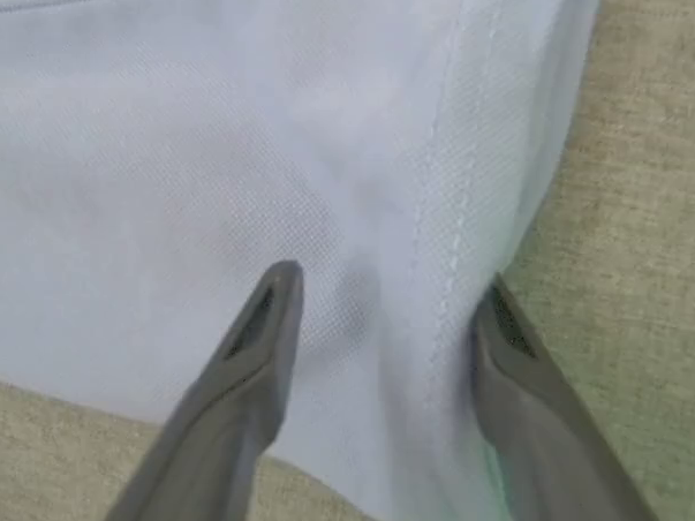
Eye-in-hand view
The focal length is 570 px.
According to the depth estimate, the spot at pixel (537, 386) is 8 cm from the camera.
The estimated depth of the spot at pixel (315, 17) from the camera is 12 cm.
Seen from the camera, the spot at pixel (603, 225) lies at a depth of 11 cm.
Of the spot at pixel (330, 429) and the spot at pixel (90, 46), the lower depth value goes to the spot at pixel (330, 429).
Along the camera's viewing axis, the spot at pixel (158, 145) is 14 cm out.
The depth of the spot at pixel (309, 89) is 12 cm.
